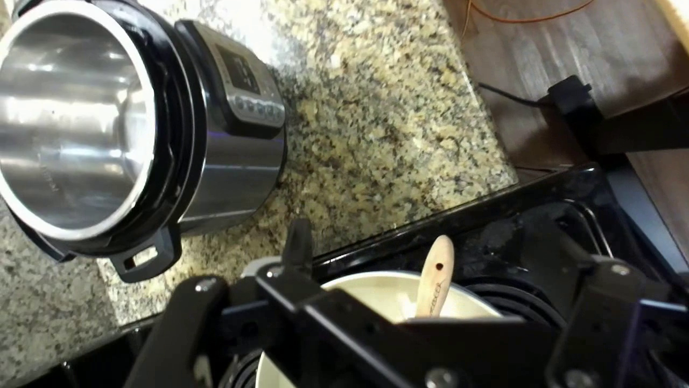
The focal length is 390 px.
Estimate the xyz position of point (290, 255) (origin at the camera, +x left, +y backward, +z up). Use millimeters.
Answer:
(18, -127, -19)

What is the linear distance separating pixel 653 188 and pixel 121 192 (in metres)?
1.26

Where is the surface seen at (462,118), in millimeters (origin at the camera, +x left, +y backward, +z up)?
(-124, -426, 82)

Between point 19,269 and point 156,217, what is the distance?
37.2 cm

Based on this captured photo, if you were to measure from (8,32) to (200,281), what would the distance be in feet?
1.20

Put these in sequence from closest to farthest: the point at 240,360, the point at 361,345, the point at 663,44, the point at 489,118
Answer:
the point at 361,345 → the point at 489,118 → the point at 240,360 → the point at 663,44

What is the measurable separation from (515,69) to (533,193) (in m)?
0.97

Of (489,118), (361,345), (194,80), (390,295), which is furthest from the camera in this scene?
(489,118)

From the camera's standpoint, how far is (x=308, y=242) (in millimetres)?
142

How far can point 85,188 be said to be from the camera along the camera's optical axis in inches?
14.91

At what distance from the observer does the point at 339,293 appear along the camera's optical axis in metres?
0.10

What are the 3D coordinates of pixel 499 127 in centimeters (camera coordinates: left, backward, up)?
(-46.6, -120.9, 20.6)

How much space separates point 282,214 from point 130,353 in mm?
264

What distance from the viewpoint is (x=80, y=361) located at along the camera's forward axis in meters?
0.48

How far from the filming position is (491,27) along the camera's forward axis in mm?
1195

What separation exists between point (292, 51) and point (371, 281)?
0.978 ft

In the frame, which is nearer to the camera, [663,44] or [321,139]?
[321,139]

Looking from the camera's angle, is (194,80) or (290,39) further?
(290,39)

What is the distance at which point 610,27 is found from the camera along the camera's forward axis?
1095mm

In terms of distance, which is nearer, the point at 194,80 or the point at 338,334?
the point at 338,334

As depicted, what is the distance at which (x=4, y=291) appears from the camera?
1.749 ft

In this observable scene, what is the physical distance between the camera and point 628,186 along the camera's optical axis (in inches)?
39.73

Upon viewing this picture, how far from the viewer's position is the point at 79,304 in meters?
0.58
